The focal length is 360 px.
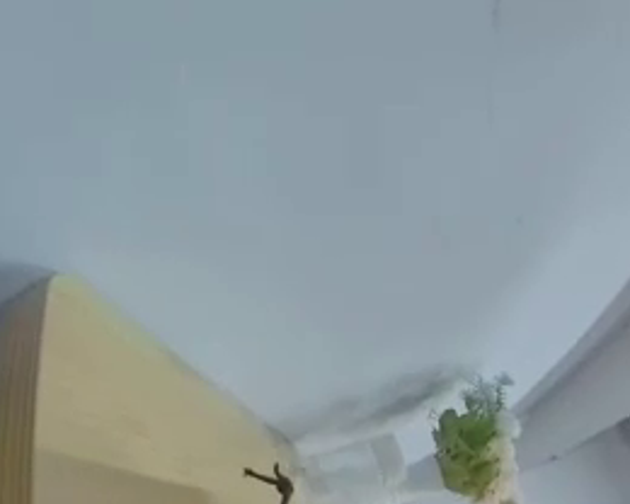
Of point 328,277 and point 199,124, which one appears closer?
point 199,124

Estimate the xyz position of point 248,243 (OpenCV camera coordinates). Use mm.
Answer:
(-36, -5, 207)

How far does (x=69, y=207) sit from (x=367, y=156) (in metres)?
0.147

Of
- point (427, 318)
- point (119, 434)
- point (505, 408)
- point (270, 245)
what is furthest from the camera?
point (505, 408)

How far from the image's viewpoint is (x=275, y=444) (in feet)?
1.337

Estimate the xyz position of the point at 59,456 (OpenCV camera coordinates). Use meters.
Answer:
(-0.088, 0.070, 0.093)

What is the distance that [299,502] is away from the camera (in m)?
0.401

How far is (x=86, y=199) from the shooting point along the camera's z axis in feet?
0.479

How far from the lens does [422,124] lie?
0.654 ft

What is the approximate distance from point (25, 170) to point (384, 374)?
0.408m

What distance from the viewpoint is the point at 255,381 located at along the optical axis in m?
0.327

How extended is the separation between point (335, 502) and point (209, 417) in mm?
322

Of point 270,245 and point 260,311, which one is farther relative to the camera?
point 260,311

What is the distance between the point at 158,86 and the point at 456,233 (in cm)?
21.8

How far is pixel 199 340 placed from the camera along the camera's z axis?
24.9 cm

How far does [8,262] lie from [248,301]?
5.87 inches

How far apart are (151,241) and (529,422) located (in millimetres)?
1471

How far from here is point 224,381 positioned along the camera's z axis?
30.5 centimetres

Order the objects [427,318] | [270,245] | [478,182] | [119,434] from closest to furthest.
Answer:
1. [119,434]
2. [270,245]
3. [478,182]
4. [427,318]

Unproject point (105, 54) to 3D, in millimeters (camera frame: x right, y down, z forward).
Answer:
(-68, -76, 117)

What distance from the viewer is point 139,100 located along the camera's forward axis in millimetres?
133

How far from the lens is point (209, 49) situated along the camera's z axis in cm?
13.4
